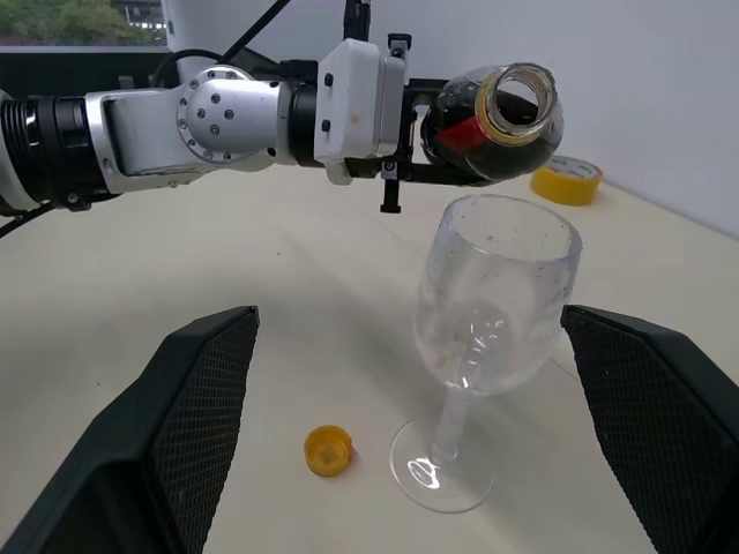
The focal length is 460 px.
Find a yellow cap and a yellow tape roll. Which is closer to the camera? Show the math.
Yellow cap: at (327, 443), depth ≈ 29.8 cm
Yellow tape roll: at (568, 181), depth ≈ 59.9 cm
Comparison: 29.8 < 59.9
Closer to the camera: yellow cap
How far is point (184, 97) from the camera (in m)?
0.26
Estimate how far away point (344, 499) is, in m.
0.28
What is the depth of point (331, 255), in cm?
49.1
